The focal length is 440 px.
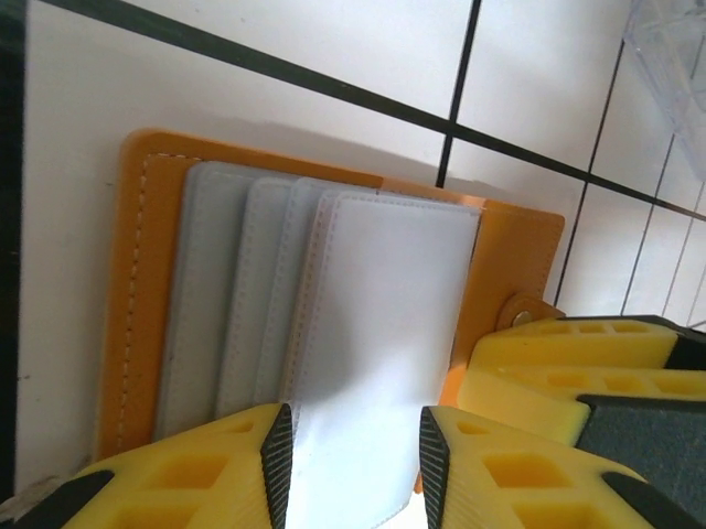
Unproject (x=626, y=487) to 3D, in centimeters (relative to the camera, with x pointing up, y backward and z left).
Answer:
(-3.1, -6.0, -3.8)

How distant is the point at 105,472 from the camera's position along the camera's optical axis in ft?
0.211

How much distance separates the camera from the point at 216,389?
0.087 metres

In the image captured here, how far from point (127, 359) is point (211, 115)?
0.047 m

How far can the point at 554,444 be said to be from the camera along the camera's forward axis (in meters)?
0.072

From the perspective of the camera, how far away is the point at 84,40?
66mm

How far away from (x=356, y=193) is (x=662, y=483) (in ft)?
0.308

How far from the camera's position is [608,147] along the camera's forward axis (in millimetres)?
196

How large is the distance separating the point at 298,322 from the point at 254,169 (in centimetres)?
3.2

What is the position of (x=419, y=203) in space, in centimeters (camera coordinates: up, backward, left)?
(1.5, -10.2, -1.6)

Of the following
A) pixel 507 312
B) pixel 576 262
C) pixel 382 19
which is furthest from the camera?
pixel 576 262

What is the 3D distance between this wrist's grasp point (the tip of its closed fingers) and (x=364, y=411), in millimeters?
17

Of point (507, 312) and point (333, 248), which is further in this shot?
point (507, 312)

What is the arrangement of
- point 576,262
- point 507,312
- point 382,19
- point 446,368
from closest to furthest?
point 382,19, point 446,368, point 507,312, point 576,262

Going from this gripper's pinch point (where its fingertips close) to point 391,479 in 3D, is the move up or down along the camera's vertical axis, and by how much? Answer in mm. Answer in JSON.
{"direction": "down", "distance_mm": 28}

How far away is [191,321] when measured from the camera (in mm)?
80

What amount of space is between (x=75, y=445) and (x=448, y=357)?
9.7 cm

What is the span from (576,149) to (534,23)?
0.195ft

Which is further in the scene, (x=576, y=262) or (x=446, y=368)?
(x=576, y=262)

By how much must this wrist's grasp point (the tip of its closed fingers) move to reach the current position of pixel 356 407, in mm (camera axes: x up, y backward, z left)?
(-1, -14, 0)

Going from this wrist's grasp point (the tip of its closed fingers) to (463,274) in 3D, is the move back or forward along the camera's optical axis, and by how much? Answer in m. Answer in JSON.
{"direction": "forward", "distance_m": 0.032}

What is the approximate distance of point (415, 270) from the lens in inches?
4.25

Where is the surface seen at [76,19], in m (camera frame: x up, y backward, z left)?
(0.037, -0.065, 0.041)

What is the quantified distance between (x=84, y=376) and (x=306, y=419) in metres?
0.045

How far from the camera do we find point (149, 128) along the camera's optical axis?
74mm

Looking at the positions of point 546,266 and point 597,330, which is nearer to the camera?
point 597,330

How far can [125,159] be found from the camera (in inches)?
2.75
